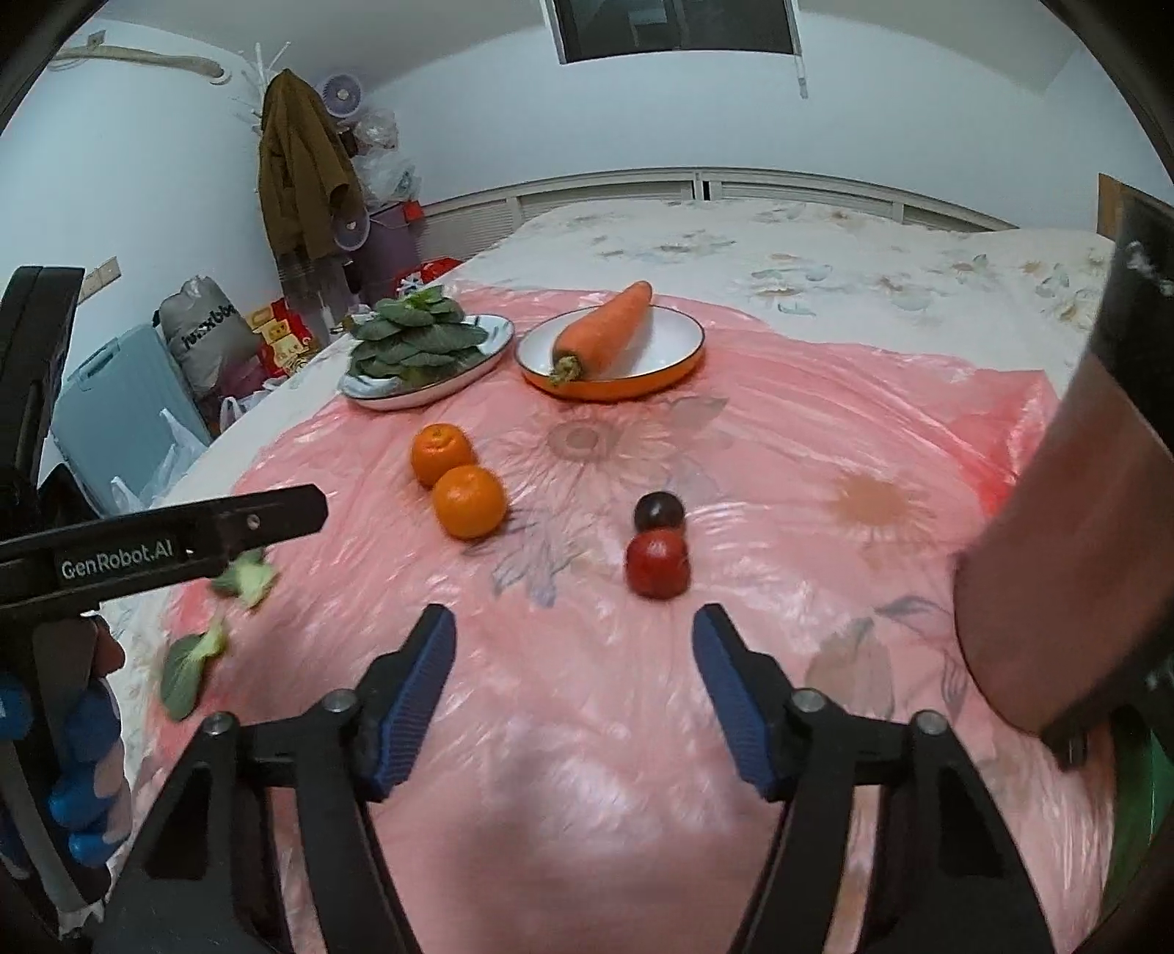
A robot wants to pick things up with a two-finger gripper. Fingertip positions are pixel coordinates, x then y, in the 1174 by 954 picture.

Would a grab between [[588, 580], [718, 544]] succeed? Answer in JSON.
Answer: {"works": true}

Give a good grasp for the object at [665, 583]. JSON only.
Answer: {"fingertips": [[605, 571], [710, 569]]}

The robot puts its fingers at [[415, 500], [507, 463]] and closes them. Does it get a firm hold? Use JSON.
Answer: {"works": false, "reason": "slips"}

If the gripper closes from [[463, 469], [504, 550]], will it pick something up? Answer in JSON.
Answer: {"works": false, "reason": "blocked"}

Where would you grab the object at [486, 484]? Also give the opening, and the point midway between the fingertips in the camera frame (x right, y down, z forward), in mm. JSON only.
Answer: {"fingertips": [[423, 529], [522, 488]], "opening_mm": 65, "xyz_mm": [-61, 10, 265]}

